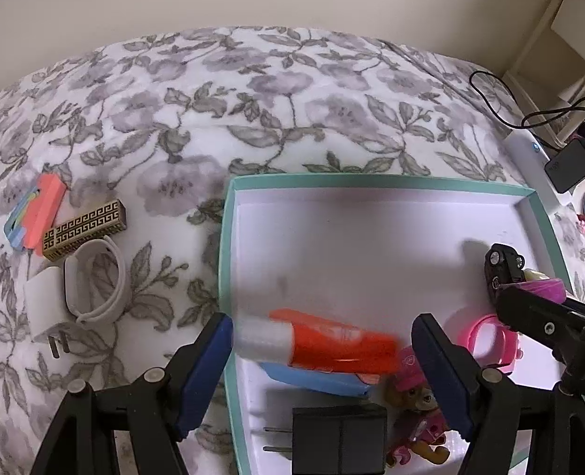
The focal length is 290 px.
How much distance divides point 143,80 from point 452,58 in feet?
1.57

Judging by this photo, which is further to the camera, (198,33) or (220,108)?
(198,33)

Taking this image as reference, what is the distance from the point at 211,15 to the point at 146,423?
467 mm

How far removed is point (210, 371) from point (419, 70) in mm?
427

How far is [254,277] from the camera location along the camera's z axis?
185mm

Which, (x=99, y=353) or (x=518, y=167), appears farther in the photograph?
(x=518, y=167)

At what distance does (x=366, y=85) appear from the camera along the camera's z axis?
0.954 feet

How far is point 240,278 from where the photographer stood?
0.18 m

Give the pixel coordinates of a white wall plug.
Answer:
[42, 299]

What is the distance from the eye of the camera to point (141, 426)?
0.177 ft

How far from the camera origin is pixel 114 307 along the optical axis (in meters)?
0.15

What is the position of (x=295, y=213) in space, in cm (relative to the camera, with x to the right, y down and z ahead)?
(0.2, -1.7, 20.7)

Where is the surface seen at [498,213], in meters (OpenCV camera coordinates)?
(0.200, -0.025, 0.230)

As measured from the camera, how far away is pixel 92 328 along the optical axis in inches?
6.18

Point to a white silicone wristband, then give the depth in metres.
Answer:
[96,281], 0.174 metres

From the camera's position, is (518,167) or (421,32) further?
(421,32)

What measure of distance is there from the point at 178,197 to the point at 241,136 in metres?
0.07

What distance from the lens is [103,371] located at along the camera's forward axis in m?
0.15

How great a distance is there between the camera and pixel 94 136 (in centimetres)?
22.7

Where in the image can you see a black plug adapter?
[339,441]

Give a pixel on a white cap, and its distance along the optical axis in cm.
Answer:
(265, 339), 14.7 cm
